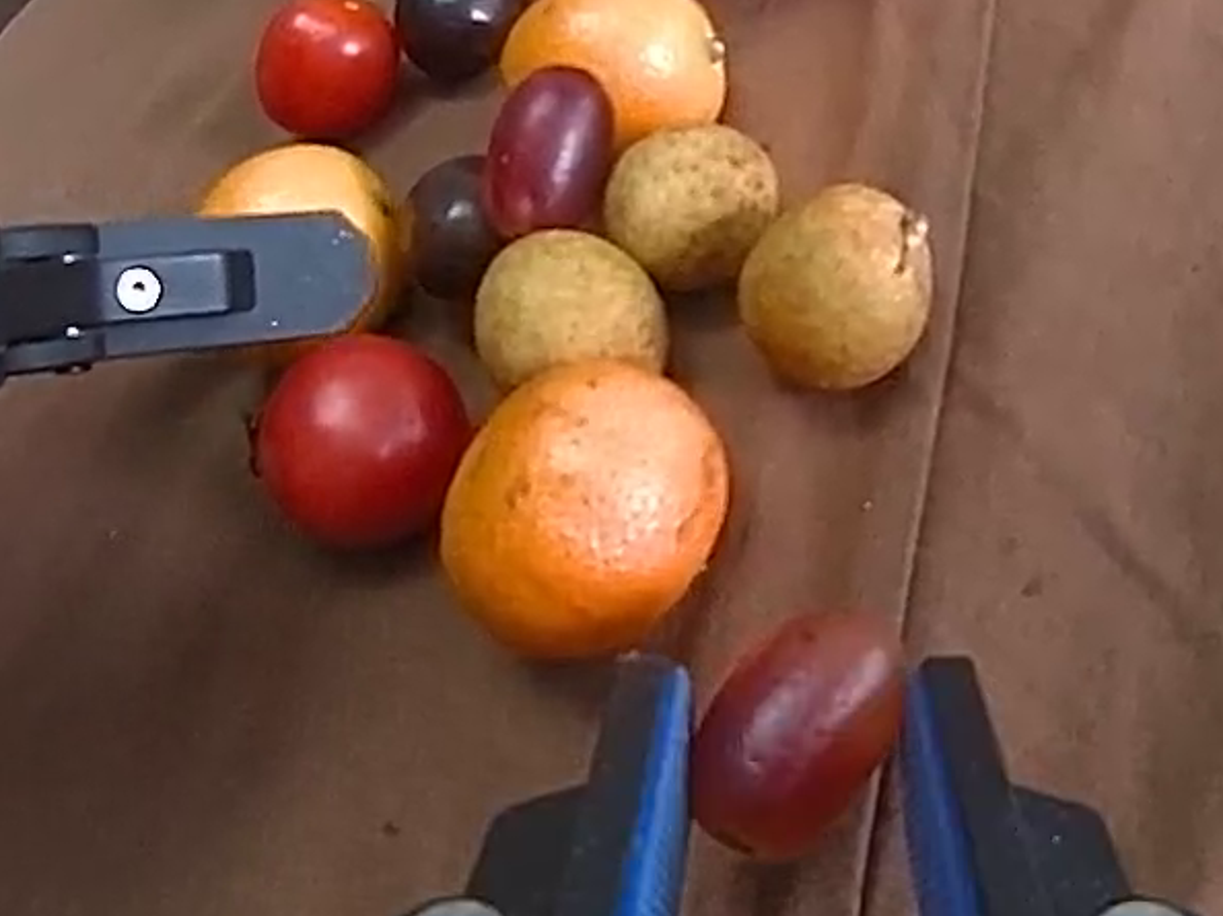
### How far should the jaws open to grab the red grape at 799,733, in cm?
1.9 centimetres

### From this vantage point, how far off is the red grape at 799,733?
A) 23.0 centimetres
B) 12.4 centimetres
B) 12.4 centimetres

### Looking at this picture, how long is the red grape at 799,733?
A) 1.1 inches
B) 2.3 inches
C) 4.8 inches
A) 1.1 inches

